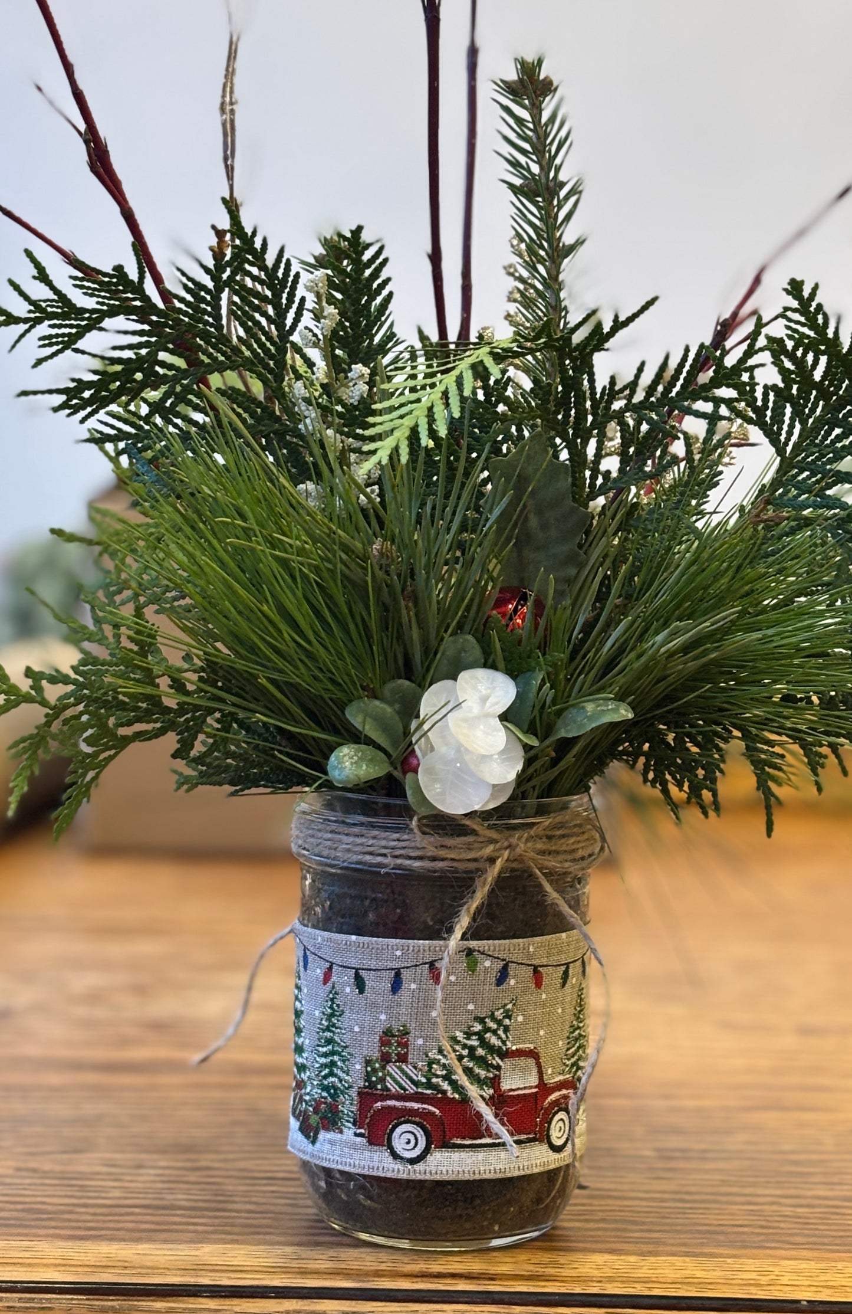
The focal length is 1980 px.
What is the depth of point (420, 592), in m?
0.528
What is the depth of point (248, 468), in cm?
54.3
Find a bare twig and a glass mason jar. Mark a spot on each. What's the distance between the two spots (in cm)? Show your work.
Bare twig: at (230, 147), depth: about 56.0 cm
Glass mason jar: at (432, 917), depth: about 54.7 cm
Difference across the image: about 22.3 cm
Depth difference = 56.0 - 54.7 = 1.3 cm
Distance = sqrt(difference across the image^2 + depth difference^2) = sqrt(22.3^2 + 1.3^2) = 22.3 cm
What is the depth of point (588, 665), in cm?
53.7
